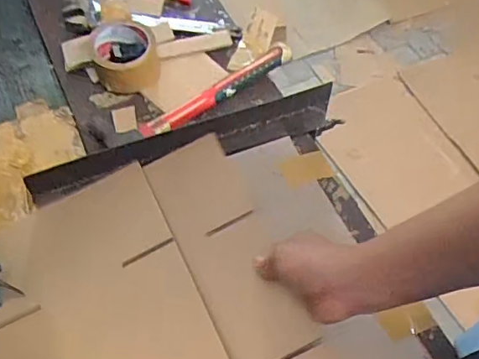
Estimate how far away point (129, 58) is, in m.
0.699
